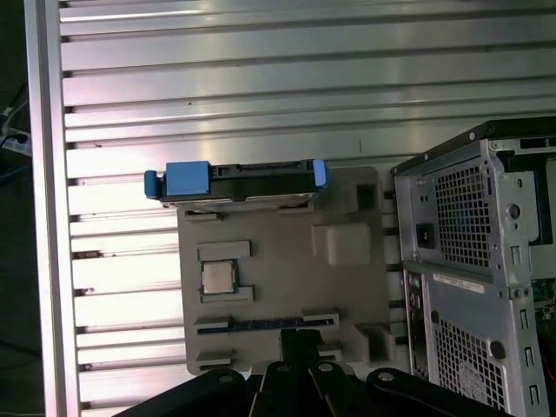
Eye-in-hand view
Does the disk near 240,179 fall at a range of less than 40 cm from the camera?
=> yep
Estimate how far from the lens the holder near 287,260 is. (Unit: centimeters) Roughly is fine. Just the number.
=> 37
How much more depth does the point at 386,307 have than the point at 512,241 (centimeters)? Roughly is fine. Just the number.
=> 16
How far does the small square silver processor chip near 216,278 lie from the point of view of this shot (centimeters)? Roughly is fine. Just the number.
=> 35
